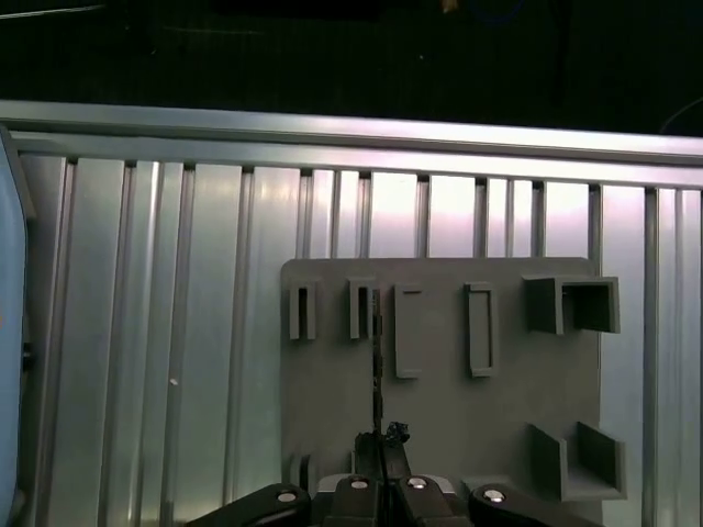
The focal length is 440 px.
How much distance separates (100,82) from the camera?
41.02 inches

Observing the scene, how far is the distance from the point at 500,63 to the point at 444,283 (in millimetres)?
1023

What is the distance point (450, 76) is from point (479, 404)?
39.51 inches

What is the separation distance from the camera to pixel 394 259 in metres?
0.284

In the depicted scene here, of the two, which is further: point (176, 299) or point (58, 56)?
point (58, 56)

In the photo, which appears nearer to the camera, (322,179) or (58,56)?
(322,179)

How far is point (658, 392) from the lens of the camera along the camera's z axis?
0.291 meters

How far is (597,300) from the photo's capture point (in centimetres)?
25.9

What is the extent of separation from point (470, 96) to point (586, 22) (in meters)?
0.371

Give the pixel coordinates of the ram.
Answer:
(377,351)

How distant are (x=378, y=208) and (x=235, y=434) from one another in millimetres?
176

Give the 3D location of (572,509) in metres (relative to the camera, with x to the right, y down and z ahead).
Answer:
(0.146, 0.157, 0.282)

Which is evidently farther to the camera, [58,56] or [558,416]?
[58,56]

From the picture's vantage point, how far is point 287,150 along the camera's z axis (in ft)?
0.961

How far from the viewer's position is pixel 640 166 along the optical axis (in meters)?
0.298

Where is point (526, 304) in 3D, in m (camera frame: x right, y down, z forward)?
(0.115, 0.023, 0.283)

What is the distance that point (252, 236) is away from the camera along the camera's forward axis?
0.289 meters

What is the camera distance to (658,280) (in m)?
0.295
